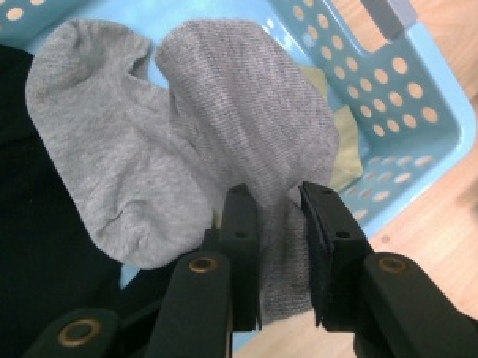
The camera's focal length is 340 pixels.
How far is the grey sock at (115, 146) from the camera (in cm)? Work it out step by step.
True size ≈ 14.3 cm
Opposite edges: (69, 23), (160, 265)
Apparent size = √((160 - 69)² + (265 - 23)²) = 259 px
Distance from the camera = focal length × true size / apparent size = 340 × 14.3 / 259 = 18.8 cm
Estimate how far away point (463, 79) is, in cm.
25.5
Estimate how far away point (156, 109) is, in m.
0.190
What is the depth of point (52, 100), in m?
0.188
